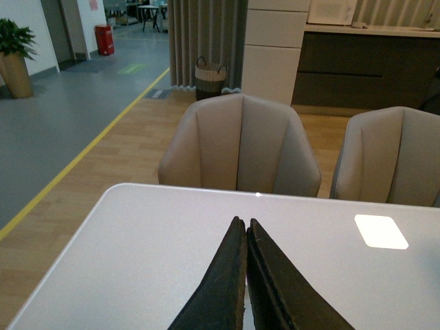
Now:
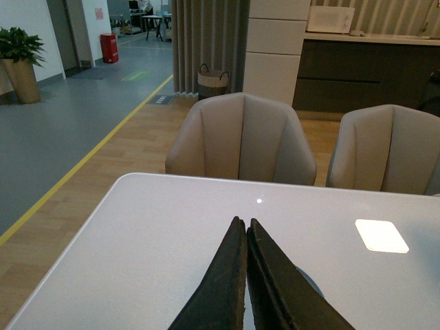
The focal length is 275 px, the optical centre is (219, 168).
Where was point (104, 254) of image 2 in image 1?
[88, 281]
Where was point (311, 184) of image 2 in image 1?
[315, 195]
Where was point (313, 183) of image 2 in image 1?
[316, 194]
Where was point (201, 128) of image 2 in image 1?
[197, 133]
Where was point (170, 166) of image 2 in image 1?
[163, 175]
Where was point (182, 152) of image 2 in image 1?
[176, 159]
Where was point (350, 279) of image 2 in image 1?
[361, 310]
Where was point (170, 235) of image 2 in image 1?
[161, 257]
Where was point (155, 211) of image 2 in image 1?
[146, 228]
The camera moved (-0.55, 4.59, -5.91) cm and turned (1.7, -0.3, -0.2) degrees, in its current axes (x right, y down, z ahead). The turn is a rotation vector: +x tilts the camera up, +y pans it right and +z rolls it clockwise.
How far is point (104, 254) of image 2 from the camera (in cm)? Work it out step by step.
Same point in image 1: (88, 281)
Lens distortion: small
With the camera's turn undone = (88, 281) rotated by (-1.7, 0.3, 0.2) degrees = (88, 290)
Shift in y = 290 - 254 = 36 px
Pixels from centre = 290 - 168 = 122 px
Depth = (focal length * move down - pixels from centre * move ahead) / shift = (275 * 4.59 - 122 * (-5.91)) / 36 = (1262.25 - (-721.02)) / 36 = 1983.27 / 36 = 55.1 cm
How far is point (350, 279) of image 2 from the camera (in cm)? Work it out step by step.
Same point in image 1: (361, 310)
Lens distortion: small
With the camera's turn undone = (361, 310) rotated by (-1.7, 0.3, 0.2) degrees = (365, 321)
Shift in y = 321 - 279 = 42 px
Pixels from centre = 321 - 168 = 153 px
Depth = (focal length * move down - pixels from centre * move ahead) / shift = (275 * 4.59 - 153 * (-5.91)) / 42 = (1262.25 - (-904.23)) / 42 = 2166.48 / 42 = 51.6 cm
